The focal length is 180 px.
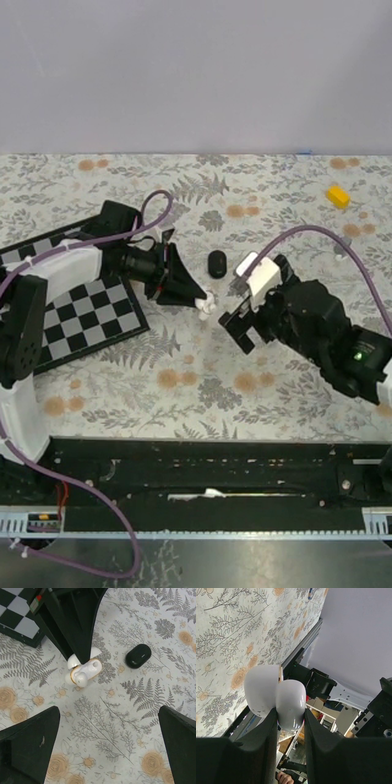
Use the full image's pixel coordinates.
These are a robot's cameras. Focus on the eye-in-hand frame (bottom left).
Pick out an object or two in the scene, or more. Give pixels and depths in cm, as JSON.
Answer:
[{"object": "case", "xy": [86, 672], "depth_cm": 23.6}]

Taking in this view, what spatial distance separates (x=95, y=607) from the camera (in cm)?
21.8

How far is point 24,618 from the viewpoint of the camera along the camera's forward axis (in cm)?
34.7

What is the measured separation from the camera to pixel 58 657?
0.355 meters

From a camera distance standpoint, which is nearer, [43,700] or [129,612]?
[43,700]

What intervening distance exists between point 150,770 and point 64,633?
27.6 cm

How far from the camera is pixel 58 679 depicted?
0.340 metres

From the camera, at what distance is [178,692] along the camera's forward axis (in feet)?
1.240

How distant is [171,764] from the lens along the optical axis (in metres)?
0.116

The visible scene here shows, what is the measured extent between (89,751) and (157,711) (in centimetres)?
15.6

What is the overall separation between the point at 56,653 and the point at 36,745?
0.276m

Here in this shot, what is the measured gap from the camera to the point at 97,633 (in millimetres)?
391

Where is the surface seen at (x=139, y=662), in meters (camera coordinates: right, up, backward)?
(0.086, 0.049, -0.362)

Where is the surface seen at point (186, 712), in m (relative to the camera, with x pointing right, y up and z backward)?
(0.190, -0.057, -0.365)

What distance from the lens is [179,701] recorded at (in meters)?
0.371

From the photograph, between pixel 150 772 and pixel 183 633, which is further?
pixel 183 633

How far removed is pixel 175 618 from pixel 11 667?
0.405 m

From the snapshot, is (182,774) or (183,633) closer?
(182,774)
